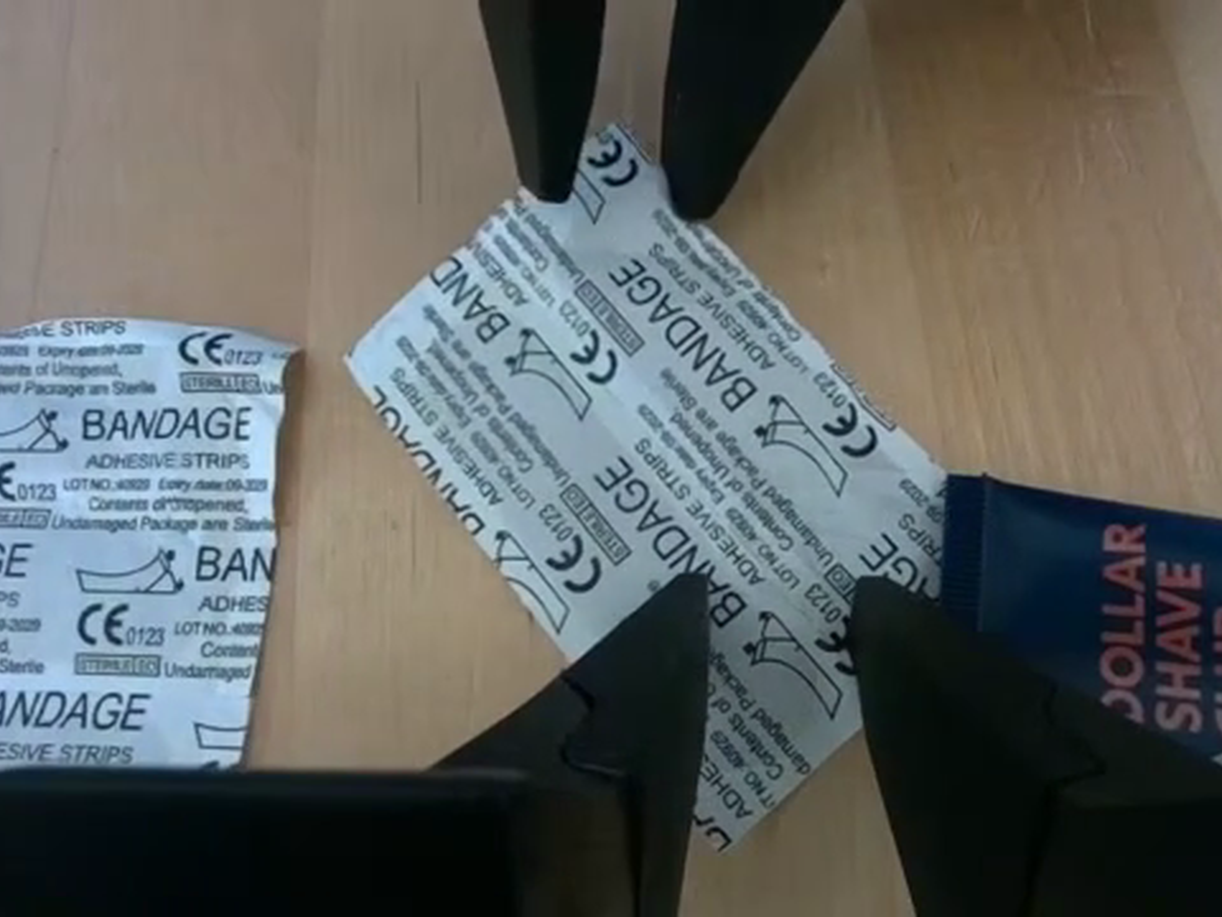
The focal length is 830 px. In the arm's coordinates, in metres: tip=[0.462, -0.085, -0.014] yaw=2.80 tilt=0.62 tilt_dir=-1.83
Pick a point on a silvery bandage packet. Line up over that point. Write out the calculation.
Silvery bandage packet: pixel (650, 436)
Spot straight below the gripper: (780, 610)
Offset right in the picture ≈ -0.017 m
Offset up in the picture ≈ 0.024 m
Picture right, in the arm's axes = (cos(yaw), sin(yaw)) = (cos(2.80), sin(2.80)) = (-0.942, 0.335)
Picture up, in the arm's axes = (-sin(yaw), cos(yaw)) = (-0.335, -0.942)
Move = offset right · picture right + offset up · picture up = -0.017 · (-0.942, 0.335) + 0.024 · (-0.335, -0.942) = (0.008, -0.028) m
New position = tip + move = (0.462, -0.085) + (0.008, -0.028) = (0.470, -0.113) m
Distance to move = √(0.008² + (-0.028)²) = 0.029 m
Lined up already (within 0.02 m)? 0.029 ≥ 0.02, so no
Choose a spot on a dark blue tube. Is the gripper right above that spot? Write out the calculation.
Dark blue tube: pixel (1205, 666)
Spot straight below the gripper: (780, 610)
Offset right in the picture ≈ 0.047 m
Offset up in the picture ≈ -0.009 m
Picture right, in the arm's axes = (cos(yaw), sin(yaw)) = (cos(2.80), sin(2.80)) = (-0.942, 0.335)
Picture up, in the arm's axes = (-sin(yaw), cos(yaw)) = (-0.335, -0.942)
Move = offset right · picture right + offset up · picture up = 0.047 · (-0.942, 0.335) + (-0.009) · (-0.335, -0.942) = (-0.041, 0.024) m
New position = tip + move = (0.462, -0.085) + (-0.041, 0.024) = (0.421, -0.061) m
Distance to move = √((-0.041)² + 0.024²) = 0.048 m
Lined up (within 0.02 m)? 0.048 ≥ 0.02, so no
